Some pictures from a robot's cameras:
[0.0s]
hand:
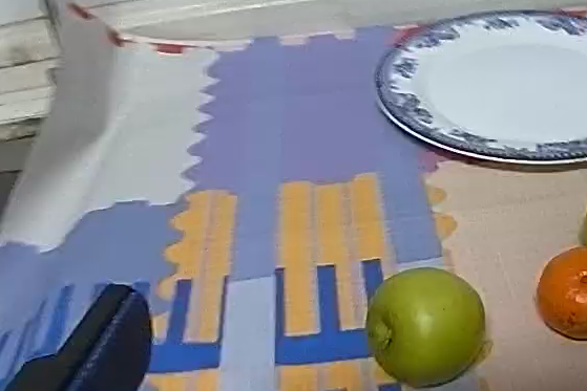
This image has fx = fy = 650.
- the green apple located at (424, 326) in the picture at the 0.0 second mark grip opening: 48 millimeters.
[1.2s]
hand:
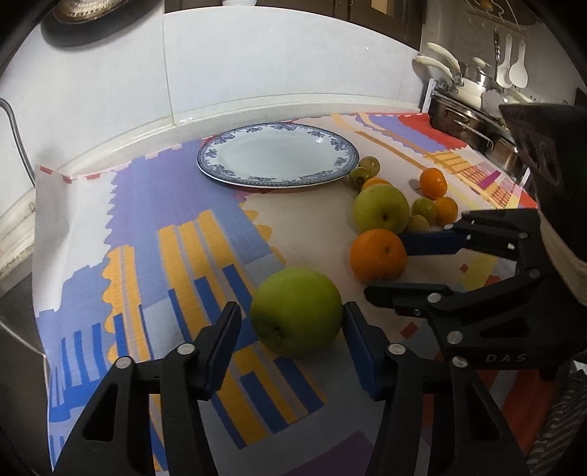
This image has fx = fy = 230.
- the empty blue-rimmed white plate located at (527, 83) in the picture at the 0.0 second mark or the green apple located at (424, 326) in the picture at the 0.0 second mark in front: The green apple.
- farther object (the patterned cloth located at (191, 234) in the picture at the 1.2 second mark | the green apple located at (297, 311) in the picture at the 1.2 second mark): The patterned cloth.
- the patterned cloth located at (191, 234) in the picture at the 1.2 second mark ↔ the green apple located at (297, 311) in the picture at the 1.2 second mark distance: 135 millimeters.
